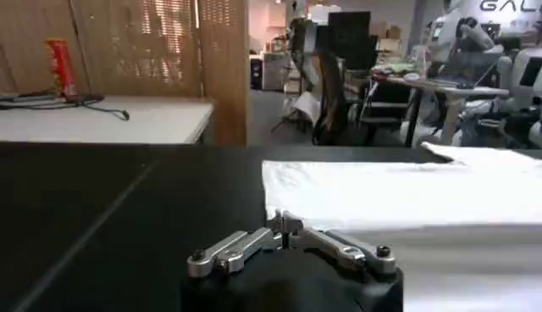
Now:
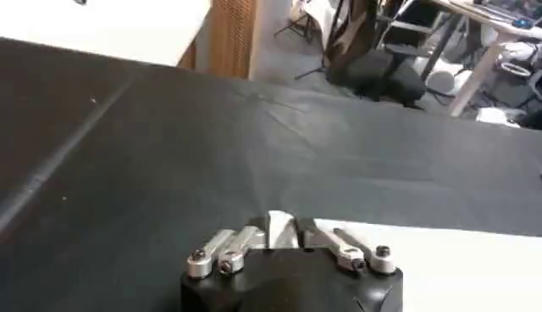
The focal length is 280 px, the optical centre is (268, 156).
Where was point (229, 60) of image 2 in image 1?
hidden
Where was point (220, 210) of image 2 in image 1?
[226, 211]
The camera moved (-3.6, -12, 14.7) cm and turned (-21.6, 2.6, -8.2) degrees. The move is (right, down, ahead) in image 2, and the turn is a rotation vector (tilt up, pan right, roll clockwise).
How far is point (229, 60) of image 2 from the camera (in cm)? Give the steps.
Match in image 1: hidden, so can't triangulate
Depth by eye ≈ 93.7 cm
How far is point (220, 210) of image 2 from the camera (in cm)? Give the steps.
Match in image 1: (226, 211)
Lens distortion: small
With the camera's turn undone = (226, 211) rotated by (21.6, -2.6, 8.2) degrees = (213, 97)
Disparity in y = 97 - 210 = -113 px
Pixels from centre = 97 - 156 = -59 px
Depth = (focal length · move down - pixels from centre · move ahead) / disparity = (280 · (-12) - (-59) · 14.7) / (-113) = (-3360 - (-867.3)) / (-113) = -2492.7 / (-113) = 22.1 cm
